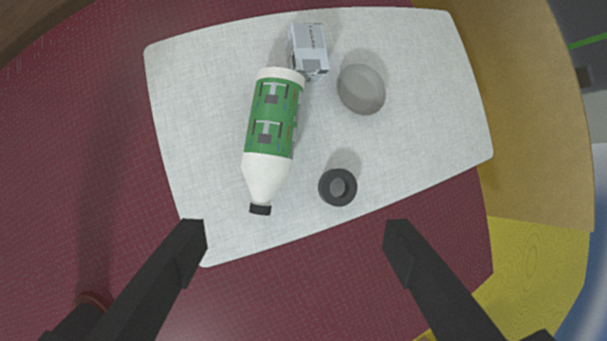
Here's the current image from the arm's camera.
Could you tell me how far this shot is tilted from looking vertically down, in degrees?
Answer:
About 13°.
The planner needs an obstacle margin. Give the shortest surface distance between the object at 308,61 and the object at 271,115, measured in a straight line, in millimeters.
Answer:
About 6 millimetres.
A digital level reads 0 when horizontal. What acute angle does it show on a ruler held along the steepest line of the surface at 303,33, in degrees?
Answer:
About 0°.
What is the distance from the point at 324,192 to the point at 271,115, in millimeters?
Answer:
About 140 millimetres.
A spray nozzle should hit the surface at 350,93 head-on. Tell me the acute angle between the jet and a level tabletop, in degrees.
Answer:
About 90°.
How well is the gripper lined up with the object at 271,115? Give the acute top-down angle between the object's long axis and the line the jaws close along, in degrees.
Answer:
About 82°.
